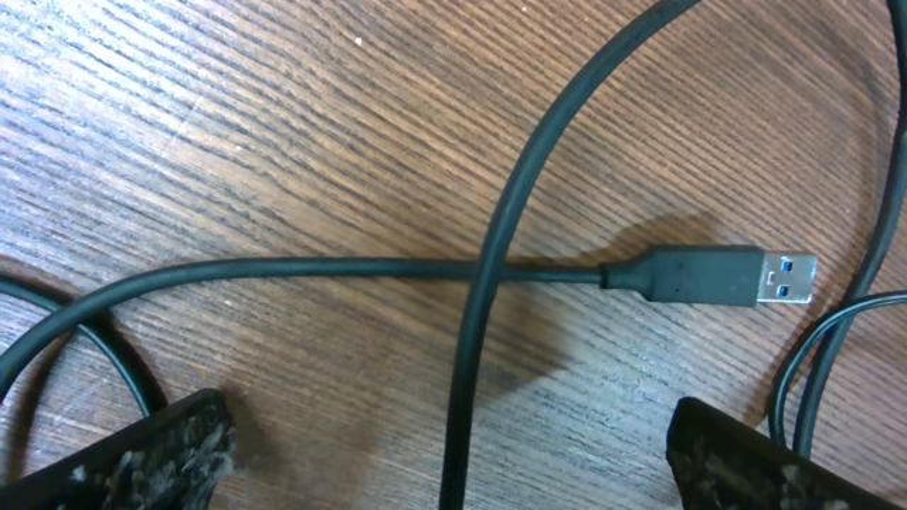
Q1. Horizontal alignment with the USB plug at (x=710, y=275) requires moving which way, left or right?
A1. right

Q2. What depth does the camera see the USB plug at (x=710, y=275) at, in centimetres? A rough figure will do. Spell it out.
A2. eleven centimetres

